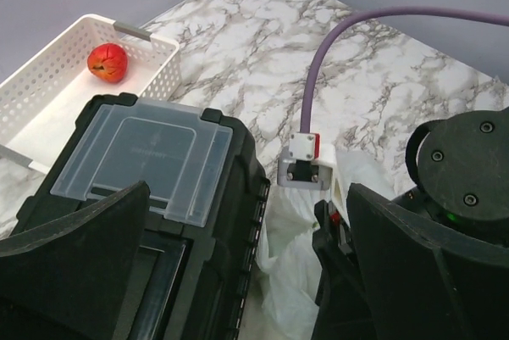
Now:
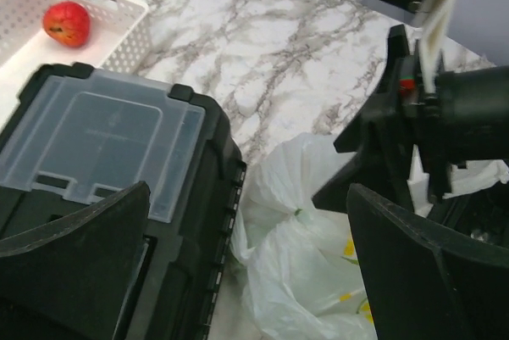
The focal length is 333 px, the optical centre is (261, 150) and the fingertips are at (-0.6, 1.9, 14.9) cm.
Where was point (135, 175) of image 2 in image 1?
[174, 187]
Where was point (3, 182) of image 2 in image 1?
[65, 193]
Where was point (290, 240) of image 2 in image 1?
[307, 251]
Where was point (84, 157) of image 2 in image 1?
[130, 171]
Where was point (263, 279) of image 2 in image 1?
[284, 285]
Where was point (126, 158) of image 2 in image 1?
[166, 172]
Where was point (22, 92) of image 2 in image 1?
[77, 119]
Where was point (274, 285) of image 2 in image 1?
[294, 291]
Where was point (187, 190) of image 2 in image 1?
[218, 199]
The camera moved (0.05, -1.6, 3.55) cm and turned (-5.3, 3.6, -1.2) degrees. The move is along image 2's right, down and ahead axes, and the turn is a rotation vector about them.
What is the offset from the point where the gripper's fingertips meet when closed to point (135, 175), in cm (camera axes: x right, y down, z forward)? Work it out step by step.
Same point in image 1: (174, 187)
Lens distortion: small
With the camera's turn undone = (174, 187) rotated by (5.3, -3.6, 1.2) degrees = (151, 154)
Shift in y = 154 - 175 = -21 px
Pixels from centre = 154 - 150 = 4 px
Depth = (focal length · move down - pixels from centre · move ahead) / shift = (333 · (-1.6) - 4 · 3.55) / (-21) = (-532.8 - 14.2) / (-21) = -547 / (-21) = 26.0 cm
Right of the camera = (x - centre x) · depth / focal length = (135 - 261) · 26.0 / 333 = -9.8 cm
Down from the camera = (y - centre y) · depth / focal length = (175 - 150) · 26.0 / 333 = 2.0 cm
Offset = (right, down, depth) - fingertips = (-9.8, 2.0, 26.0) - (-0.6, 1.9, 14.9) = (-9.2, 0.1, 11.1) cm
Would the fingertips close on that exact spot? no
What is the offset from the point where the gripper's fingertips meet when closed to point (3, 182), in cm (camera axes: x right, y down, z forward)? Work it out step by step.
Same point in image 1: (65, 193)
Lens distortion: small
With the camera's turn undone = (65, 193) rotated by (5.3, -3.6, 1.2) degrees = (37, 159)
Shift in x = 37 - 3 = 34 px
Pixels from centre = 37 - 261 = -224 px
Depth = (focal length · move right - pixels from centre · move ahead) / shift = (333 · 0.05 - (-224) · 3.55) / 34 = (16.65 - (-795.2)) / 34 = 811.85 / 34 = 23.9 cm
Right of the camera ≈ -18.8 cm
Down from the camera ≈ 2.3 cm
Offset = (right, down, depth) - fingertips = (-18.8, 2.3, 23.9) - (-0.6, 1.9, 14.9) = (-18.2, 0.4, 9.0) cm
Would the fingertips close on that exact spot? no
